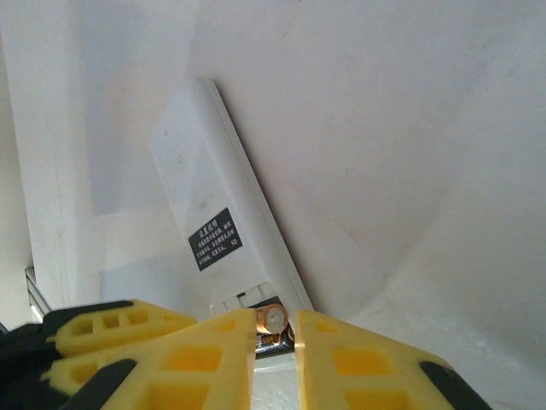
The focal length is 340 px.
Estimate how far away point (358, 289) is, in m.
0.121
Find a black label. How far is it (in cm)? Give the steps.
Position in the image: (217, 239)
Edges: (204, 224), (224, 255)
Apparent size = √((224 - 204)² + (255 - 224)²) = 37 px
Real size ≈ 1.7 cm
Depth = focal length · real size / apparent size = 340 · 1.7 / 37 = 15.6 cm
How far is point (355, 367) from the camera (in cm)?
7.1
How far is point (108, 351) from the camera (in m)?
0.144
